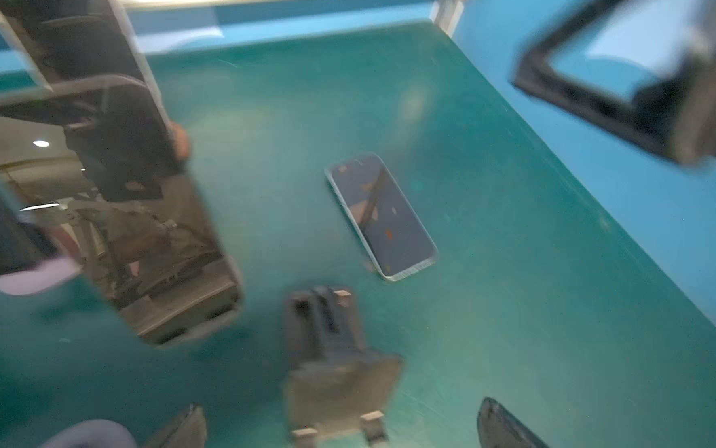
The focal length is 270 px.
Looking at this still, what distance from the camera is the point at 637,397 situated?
0.259 meters

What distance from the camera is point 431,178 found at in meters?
0.354

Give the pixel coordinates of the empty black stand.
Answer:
(336, 366)

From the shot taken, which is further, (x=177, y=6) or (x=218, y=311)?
(x=177, y=6)

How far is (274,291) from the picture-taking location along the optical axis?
0.246m

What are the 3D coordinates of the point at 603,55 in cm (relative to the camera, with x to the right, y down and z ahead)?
(30.0, -19.1, 38.3)

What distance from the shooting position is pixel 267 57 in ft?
1.380

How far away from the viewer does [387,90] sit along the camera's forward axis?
16.83 inches

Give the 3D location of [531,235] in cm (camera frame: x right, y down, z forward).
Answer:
(20.3, 1.5, 33.5)

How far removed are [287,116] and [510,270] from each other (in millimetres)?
320

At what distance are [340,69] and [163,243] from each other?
374 mm

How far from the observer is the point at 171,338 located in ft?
0.550

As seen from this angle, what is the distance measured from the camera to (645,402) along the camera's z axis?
257mm

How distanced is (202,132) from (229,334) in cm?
23.2

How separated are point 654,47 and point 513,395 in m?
0.386

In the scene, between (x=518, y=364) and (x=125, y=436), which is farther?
(x=518, y=364)

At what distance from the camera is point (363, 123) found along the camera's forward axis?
1.256 feet

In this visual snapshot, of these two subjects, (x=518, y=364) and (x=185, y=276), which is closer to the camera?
(x=185, y=276)
